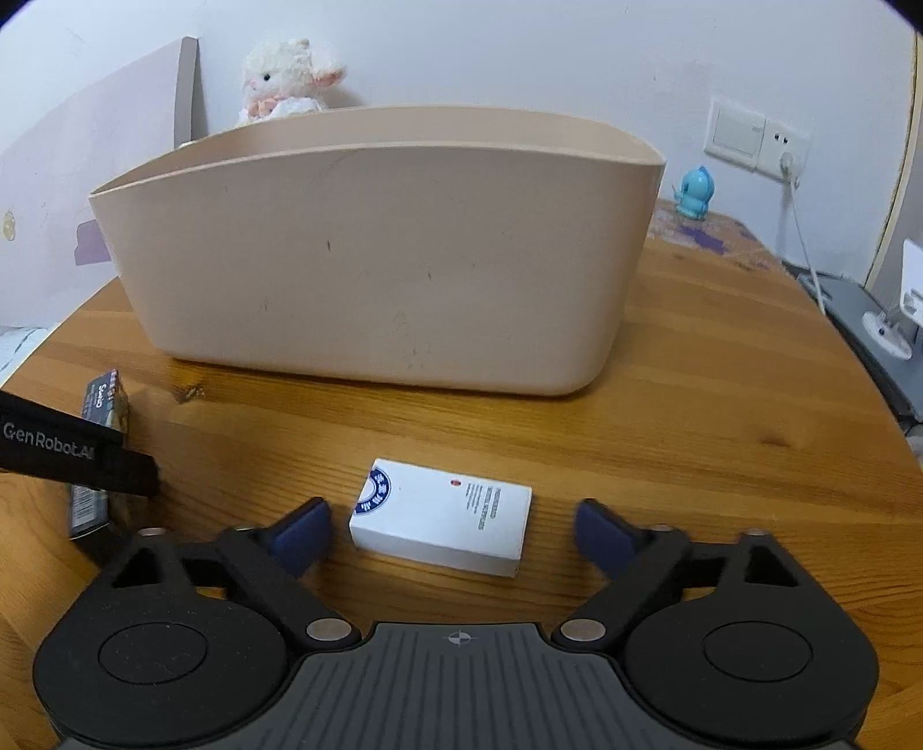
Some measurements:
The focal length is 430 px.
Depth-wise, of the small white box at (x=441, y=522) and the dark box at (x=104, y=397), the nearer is the small white box.
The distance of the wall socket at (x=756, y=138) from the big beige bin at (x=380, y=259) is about 61.8 centimeters.
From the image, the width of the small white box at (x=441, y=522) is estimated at 3.4 centimeters.
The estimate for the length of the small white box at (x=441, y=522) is 5.9 centimeters.
